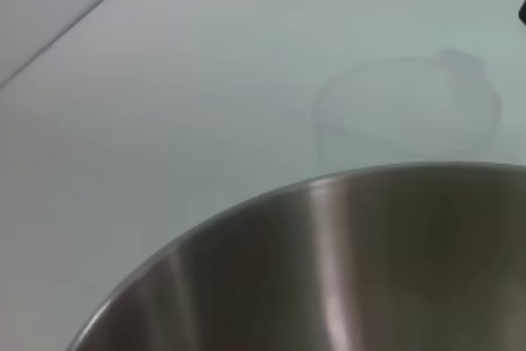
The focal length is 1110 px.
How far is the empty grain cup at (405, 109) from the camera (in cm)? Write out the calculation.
True span ≈ 9.4 cm
Opposite edges: (313, 116), (500, 102)
Apparent span = sqrt((500 - 313)^2 + (116 - 102)^2) = 188 px
Distance = focal length * true span / apparent span = 1110 * 9.4 / 188 = 55.5 cm
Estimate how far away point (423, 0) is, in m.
0.64
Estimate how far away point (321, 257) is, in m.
0.37
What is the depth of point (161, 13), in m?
0.64
